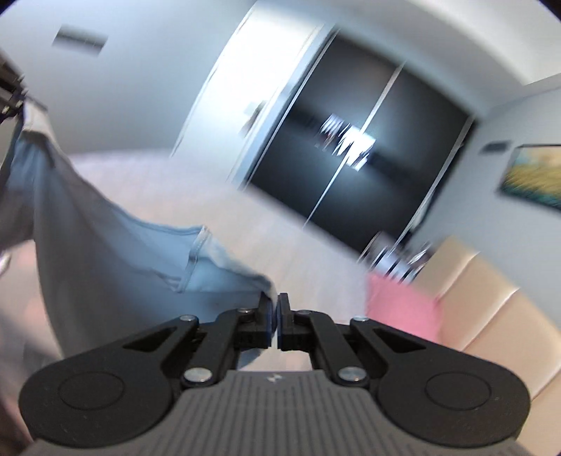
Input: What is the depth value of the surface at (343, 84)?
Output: roughly 228 cm
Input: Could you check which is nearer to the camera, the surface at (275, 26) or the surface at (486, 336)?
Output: the surface at (486, 336)
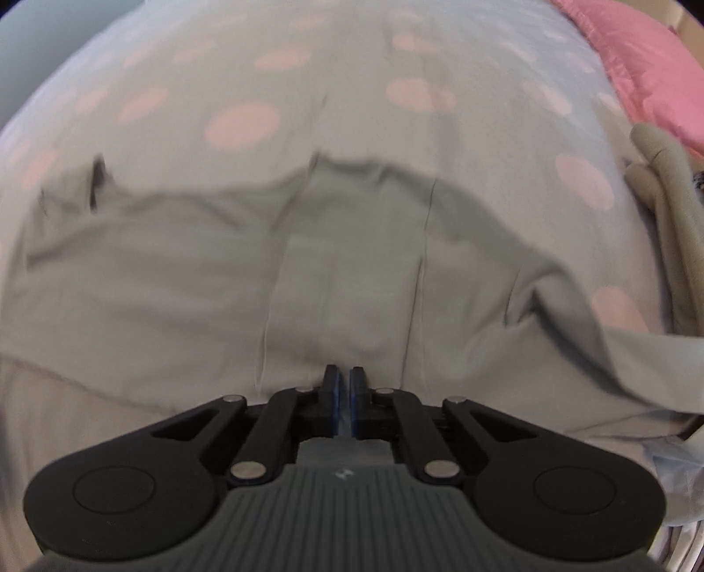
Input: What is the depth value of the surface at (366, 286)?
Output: roughly 19 cm
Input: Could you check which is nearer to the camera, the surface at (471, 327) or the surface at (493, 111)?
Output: the surface at (471, 327)
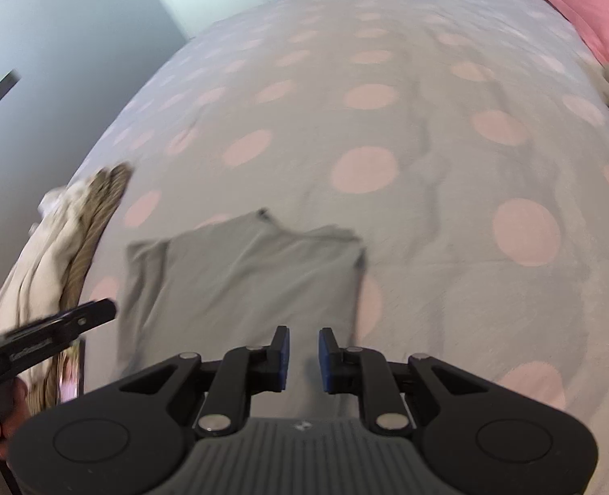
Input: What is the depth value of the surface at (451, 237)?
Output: roughly 26 cm
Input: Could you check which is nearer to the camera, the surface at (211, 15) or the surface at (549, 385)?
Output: the surface at (549, 385)
